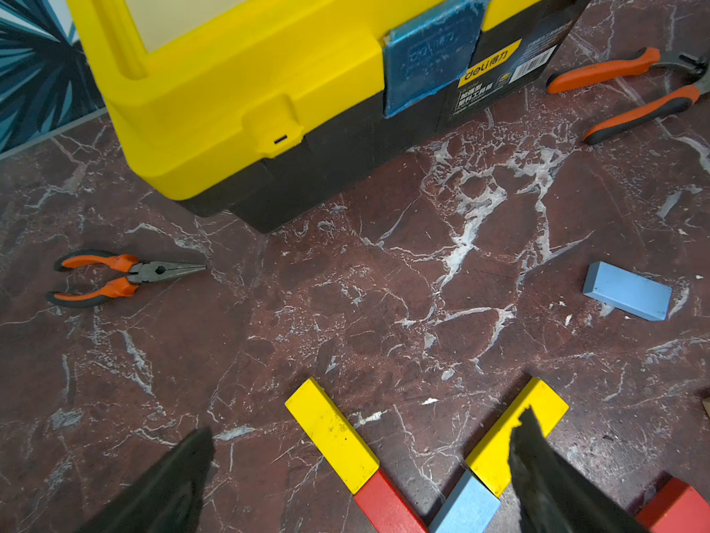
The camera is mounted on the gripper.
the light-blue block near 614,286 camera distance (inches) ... 10.4
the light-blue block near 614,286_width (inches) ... 1.2
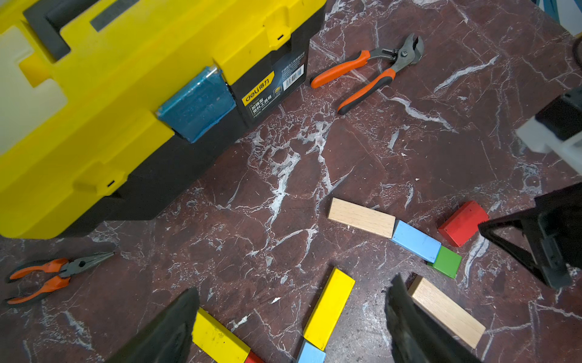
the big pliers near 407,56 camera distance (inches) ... 13.3
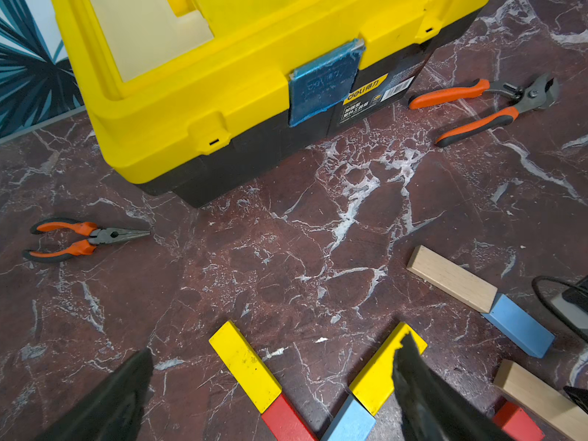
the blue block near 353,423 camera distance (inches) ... 9.9
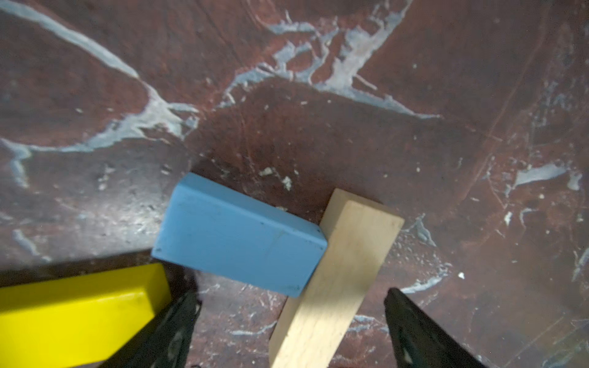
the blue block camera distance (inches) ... 3.0
